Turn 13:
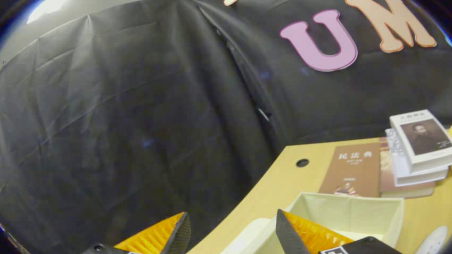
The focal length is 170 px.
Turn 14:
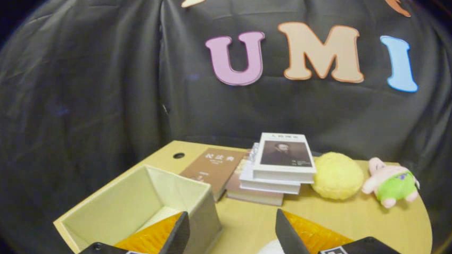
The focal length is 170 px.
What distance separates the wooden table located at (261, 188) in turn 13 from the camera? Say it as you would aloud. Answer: sixty-seven centimetres
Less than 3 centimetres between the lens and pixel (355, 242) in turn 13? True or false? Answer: false
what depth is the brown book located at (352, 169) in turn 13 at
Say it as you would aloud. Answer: forty centimetres
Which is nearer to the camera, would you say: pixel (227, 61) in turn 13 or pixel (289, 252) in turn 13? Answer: pixel (289, 252) in turn 13
